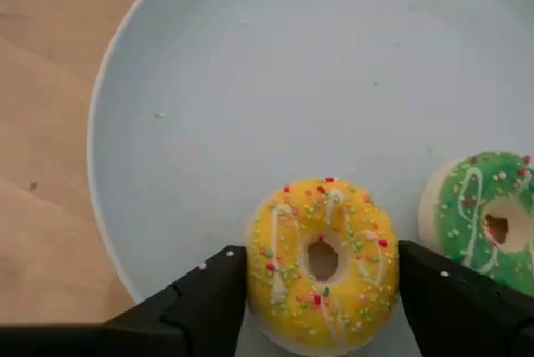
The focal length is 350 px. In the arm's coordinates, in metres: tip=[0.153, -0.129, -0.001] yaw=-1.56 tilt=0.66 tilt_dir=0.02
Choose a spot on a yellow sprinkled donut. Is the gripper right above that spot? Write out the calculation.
Yellow sprinkled donut: pixel (322, 267)
Going straight down, the gripper lands at: (323, 255)
Gap right in the picture ≈ -0.001 m
Gap up in the picture ≈ -0.004 m
Picture right, in the arm's axes = (cos(yaw), sin(yaw)) = (cos(-1.56), sin(-1.56)) = (0.011, -1.000)
Picture up, in the arm's axes = (-sin(yaw), cos(yaw)) = (1.000, 0.011)
Move = gap right * picture right + gap up * picture up = -0.001 * (0.011, -1.000) + (-0.004) * (1.000, 0.011) = (-0.004, 0.001) m
Target = tip + move = (0.153, -0.129) + (-0.004, 0.001) = (0.149, -0.128) m
Distance to move = sqrt((-0.004)^2 + 0.001^2) = 0.004 m
Lined up (within 0.02 m)? 0.004 < 0.02, so yes
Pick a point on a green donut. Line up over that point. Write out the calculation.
Green donut: pixel (502, 222)
Going straight down, the gripper lands at: (323, 255)
Gap right in the picture ≈ 0.058 m
Gap up in the picture ≈ 0.010 m
Picture right, in the arm's axes = (cos(yaw), sin(yaw)) = (cos(-1.56), sin(-1.56)) = (0.011, -1.000)
Picture up, in the arm's axes = (-sin(yaw), cos(yaw)) = (1.000, 0.011)
Move = gap right * picture right + gap up * picture up = 0.058 * (0.011, -1.000) + 0.010 * (1.000, 0.011) = (0.011, -0.058) m
Target = tip + move = (0.153, -0.129) + (0.011, -0.058) = (0.164, -0.187) m
Distance to move = sqrt(0.011^2 + (-0.058)^2) = 0.059 m
Lined up to begin with (within 0.02 m)? 0.059 >= 0.02, so no
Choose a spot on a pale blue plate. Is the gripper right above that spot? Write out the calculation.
Pale blue plate: pixel (375, 72)
Going straight down, the gripper lands at: (323, 255)
Gap right in the picture ≈ 0.021 m
Gap up in the picture ≈ 0.068 m
Picture right, in the arm's axes = (cos(yaw), sin(yaw)) = (cos(-1.56), sin(-1.56)) = (0.011, -1.000)
Picture up, in the arm's axes = (-sin(yaw), cos(yaw)) = (1.000, 0.011)
Move = gap right * picture right + gap up * picture up = 0.021 * (0.011, -1.000) + 0.068 * (1.000, 0.011) = (0.068, -0.020) m
Target = tip + move = (0.153, -0.129) + (0.068, -0.020) = (0.221, -0.149) m
Distance to move = sqrt(0.068^2 + (-0.020)^2) = 0.071 m
Lined up (within 0.02 m)? 0.071 >= 0.02, so no
